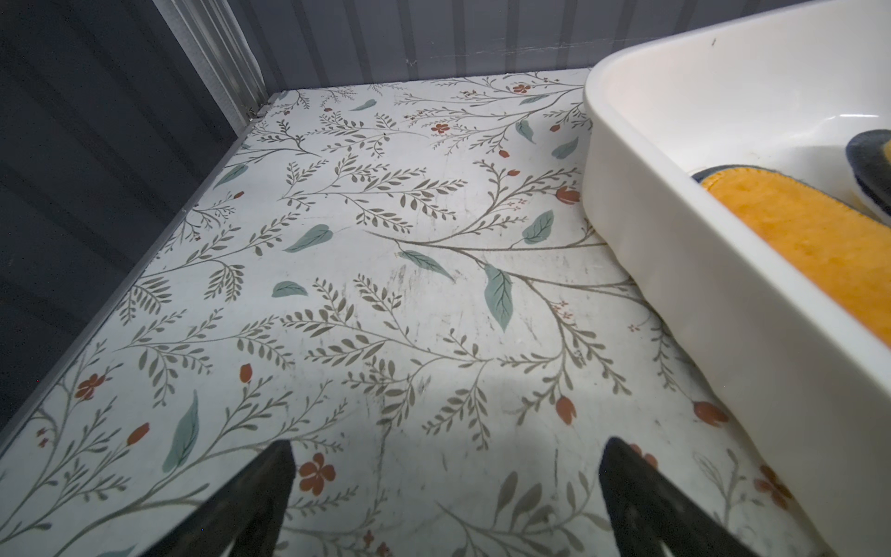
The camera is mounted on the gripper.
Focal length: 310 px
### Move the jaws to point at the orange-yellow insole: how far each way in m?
Right 0.147 m and up 0.044 m

